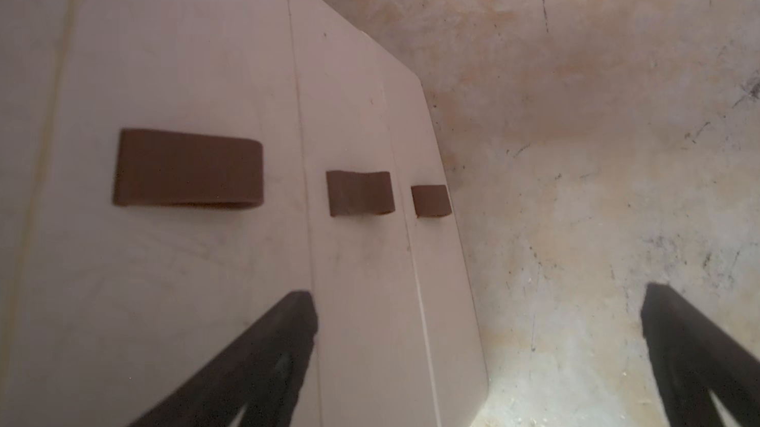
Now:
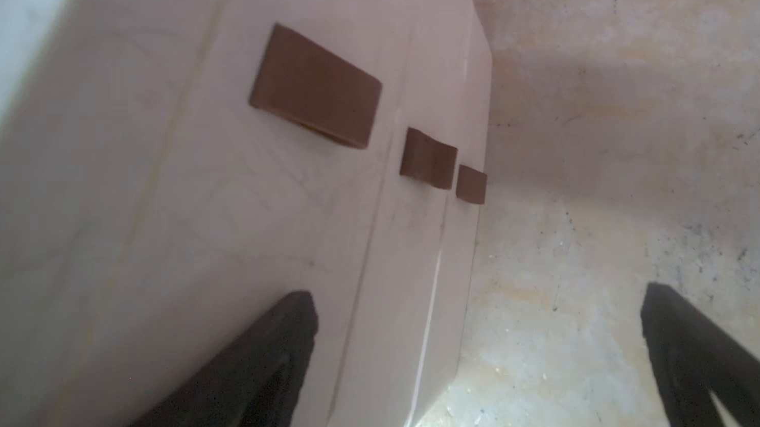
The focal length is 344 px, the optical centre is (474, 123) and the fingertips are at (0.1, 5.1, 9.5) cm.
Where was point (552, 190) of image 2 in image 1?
[513, 227]
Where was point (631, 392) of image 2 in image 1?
[619, 423]
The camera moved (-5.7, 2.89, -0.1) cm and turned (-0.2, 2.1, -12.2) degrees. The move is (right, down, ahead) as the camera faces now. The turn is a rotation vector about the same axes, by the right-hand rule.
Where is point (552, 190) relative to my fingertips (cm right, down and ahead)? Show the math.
Same point in image 1: (513, 227)
Lens distortion: small
With the camera's turn undone = (513, 227) rotated by (0.2, -2.1, 12.2) degrees = (478, 230)
Parallax in x = 478 − 552 = -74 px
Pixels from centre = 478 − 474 = 4 px
Depth = (focal length × move right − pixels from centre × move ahead) / parallax = (344 × (-5.7) − 4 × (-0.1)) / (-74) = (-1960.8 − (-0.4)) / (-74) = -1960.4 / (-74) = 26.5 cm
Right of the camera ≈ 6.0 cm
Down from the camera ≈ 4.9 cm
From the fingertips = (right, down, depth) − fingertips = (6.0, 4.9, 26.5) − (0.1, 5.1, 9.5) = (5.9, -0.2, 17.0) cm
Between the fingers? no
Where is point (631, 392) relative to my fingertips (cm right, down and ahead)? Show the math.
Same point in image 1: (619, 423)
Lens distortion: small
With the camera's turn undone = (619, 423) rotated by (0.2, -2.1, 12.2) degrees = (539, 440)
Parallax in x = 539 − 631 = -92 px
Pixels from centre = 539 − 474 = 65 px
Depth = (focal length × move right − pixels from centre × move ahead) / parallax = (344 × (-5.7) − 65 × (-0.1)) / (-92) = (-1960.8 − (-6.5)) / (-92) = -1954.3 / (-92) = 21.2 cm
Right of the camera ≈ 9.7 cm
Down from the camera ≈ 15.5 cm
From the fingertips = (right, down, depth) − fingertips = (9.7, 15.5, 21.2) − (0.1, 5.1, 9.5) = (9.6, 10.4, 11.7) cm
Between the fingers? no
